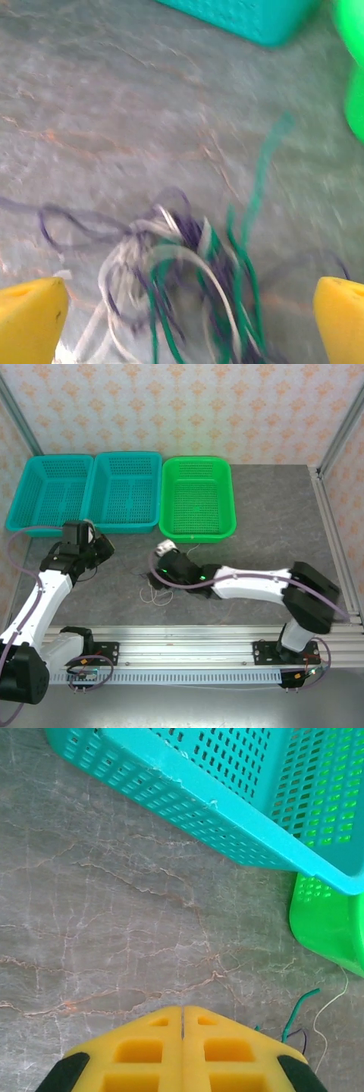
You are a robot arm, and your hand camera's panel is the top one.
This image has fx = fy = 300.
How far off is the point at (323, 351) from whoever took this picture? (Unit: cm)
16.2
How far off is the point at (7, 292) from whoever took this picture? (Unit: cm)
8.0
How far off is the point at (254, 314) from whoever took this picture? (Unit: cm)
17.3
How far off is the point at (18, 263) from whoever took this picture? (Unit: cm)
20.2
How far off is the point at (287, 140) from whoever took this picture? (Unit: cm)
21.1
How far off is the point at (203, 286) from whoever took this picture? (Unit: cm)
18.2
